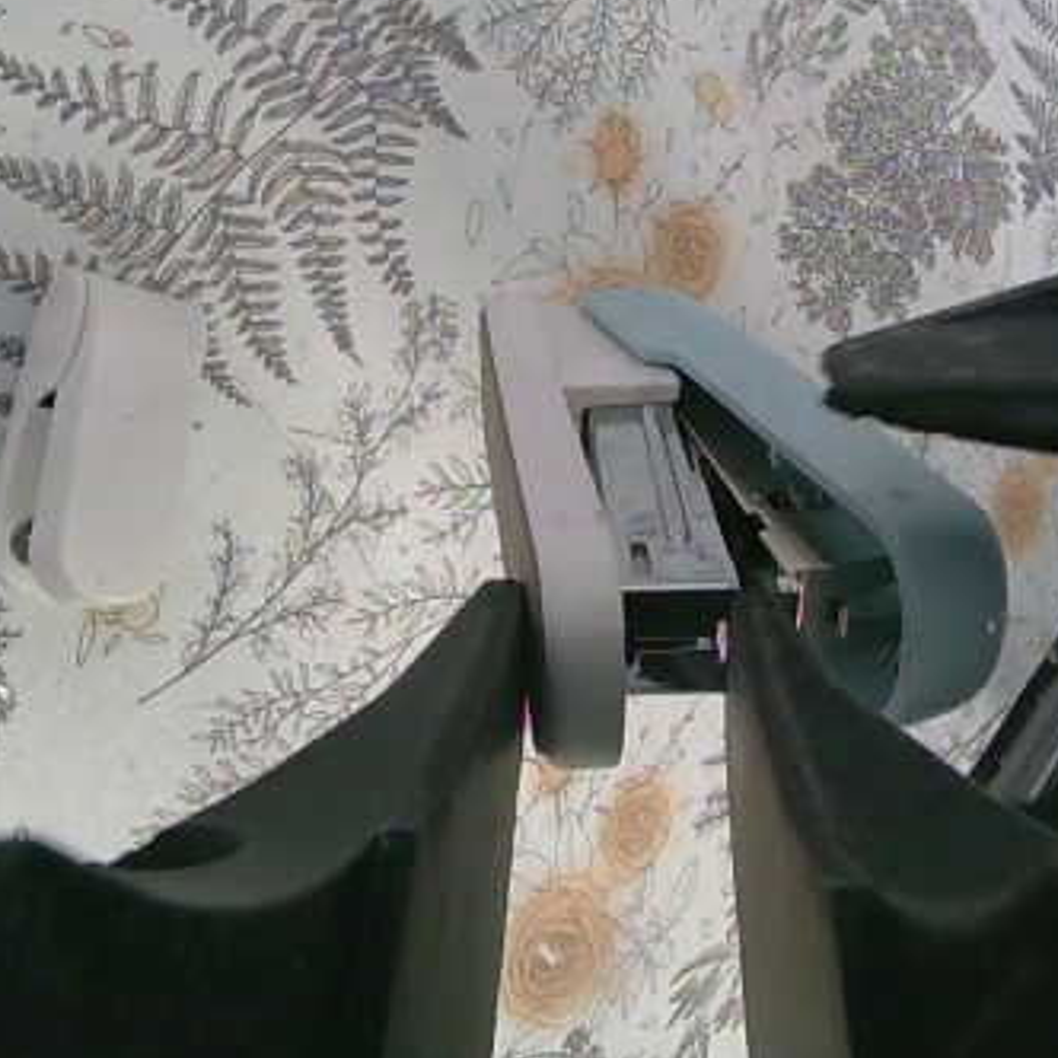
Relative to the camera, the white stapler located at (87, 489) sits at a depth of 22.5 cm.
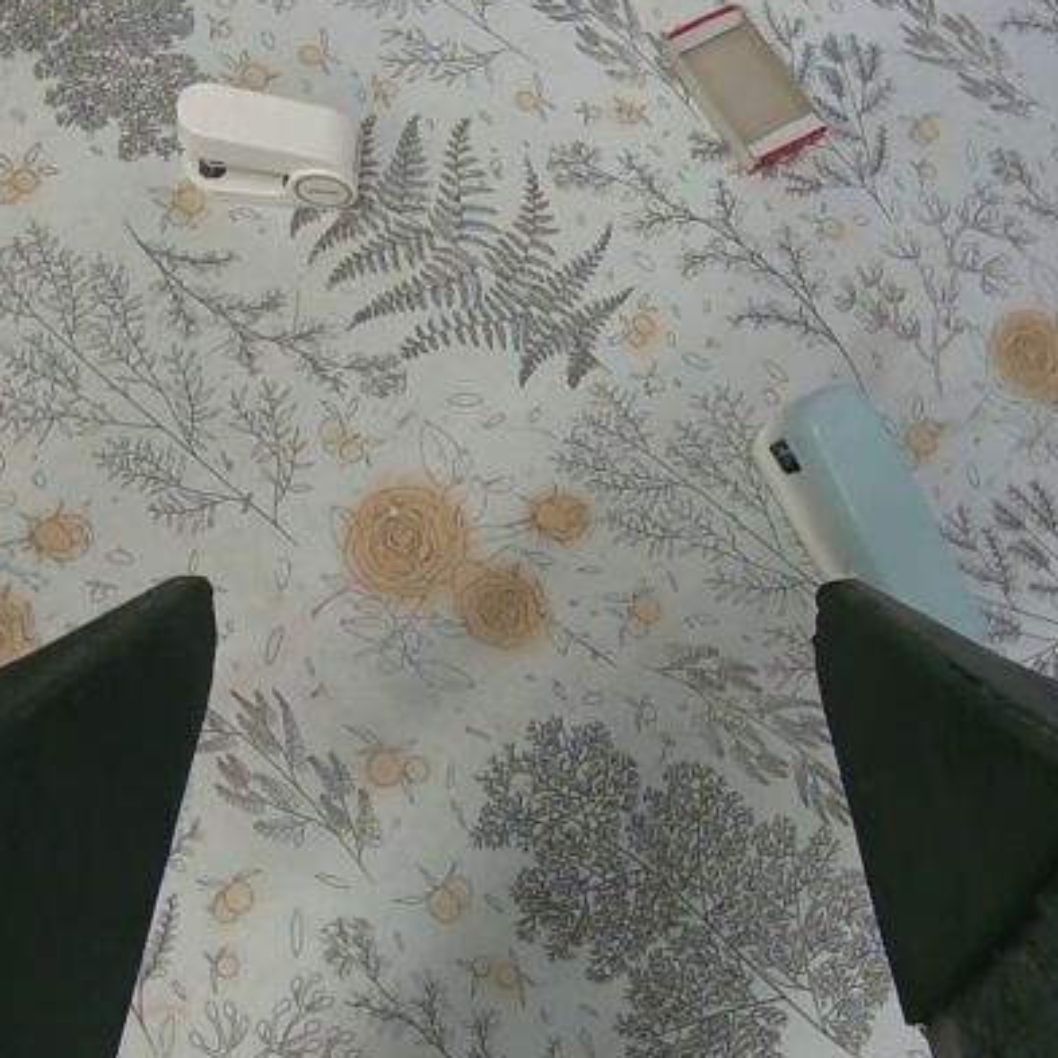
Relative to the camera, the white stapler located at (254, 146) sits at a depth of 36.8 cm.
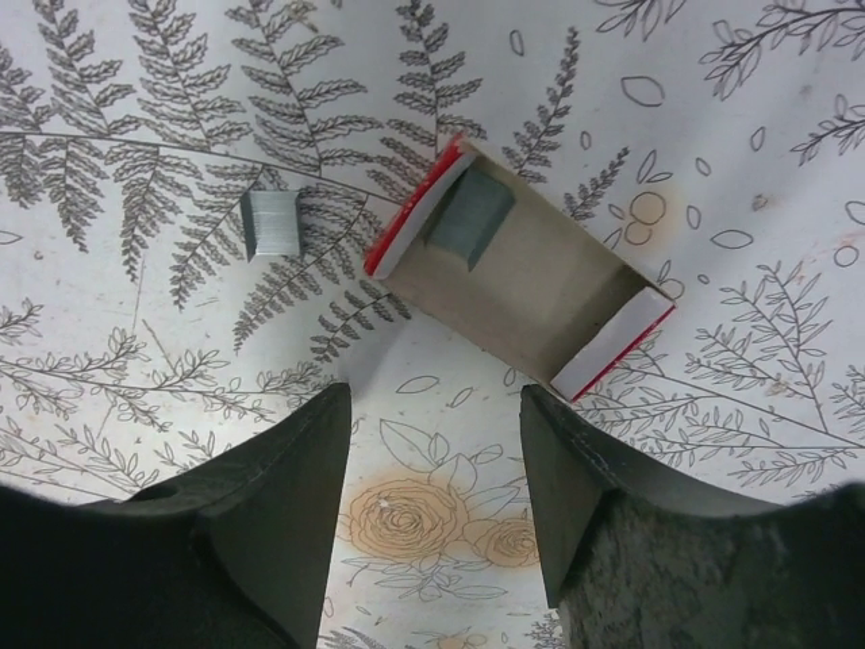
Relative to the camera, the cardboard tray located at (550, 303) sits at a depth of 13.9 cm.
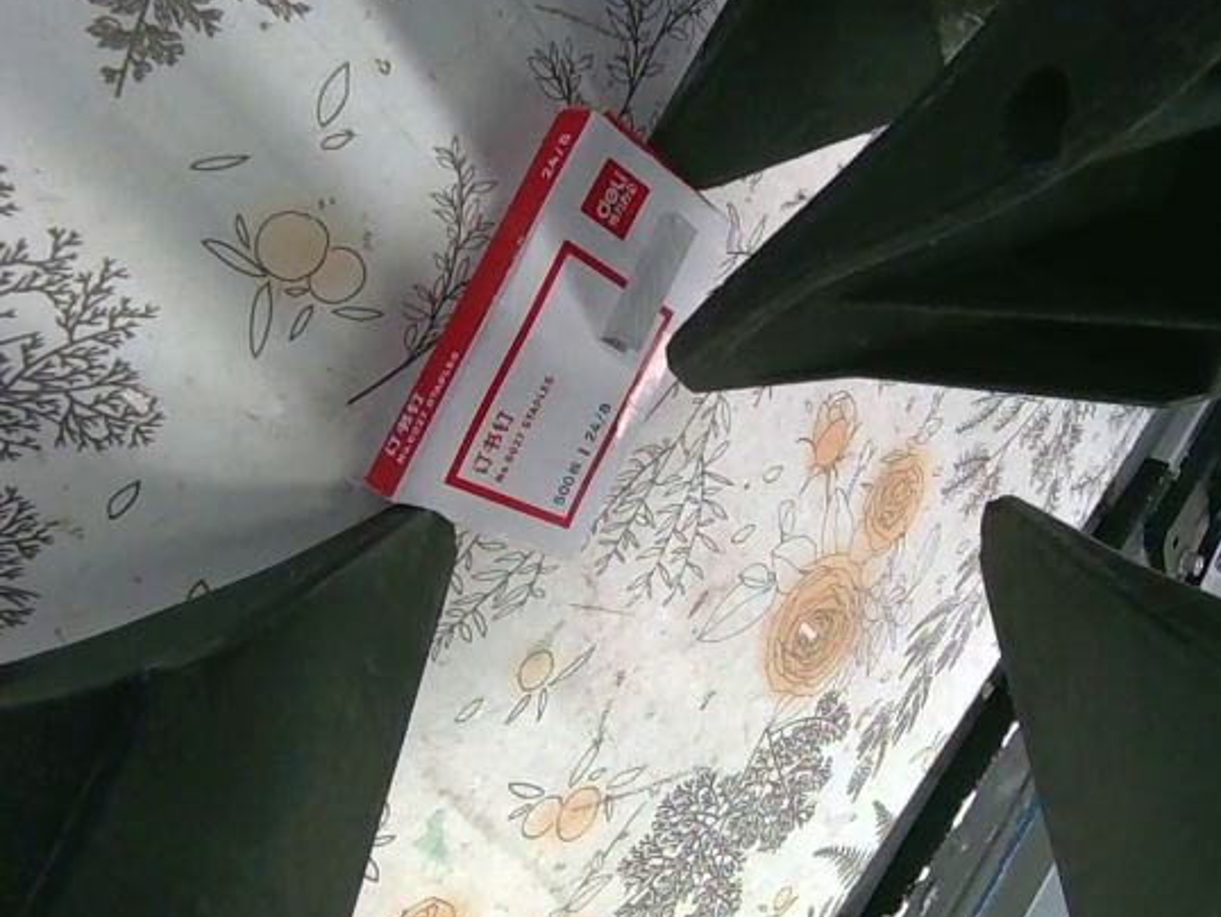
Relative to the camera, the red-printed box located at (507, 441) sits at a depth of 14.3 cm.
